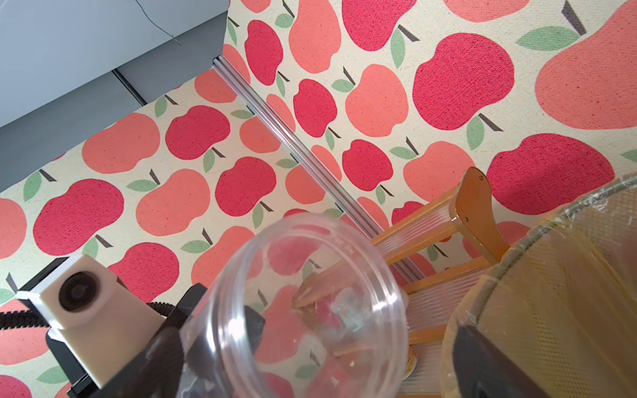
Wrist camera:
the surface at (x=136, y=321) depth estimate: 21.6 centimetres
nearest to cam (the surface at (x=581, y=142)|the surface at (x=150, y=166)): The surface at (x=581, y=142)
farther from camera (the surface at (x=441, y=209) vs the surface at (x=77, y=180)): The surface at (x=77, y=180)
distance the surface at (x=21, y=18) to the surface at (x=150, y=166): 147.4 centimetres
the surface at (x=21, y=18) camera depth: 147.7 centimetres
viewer distance to the surface at (x=529, y=38): 41.6 centimetres
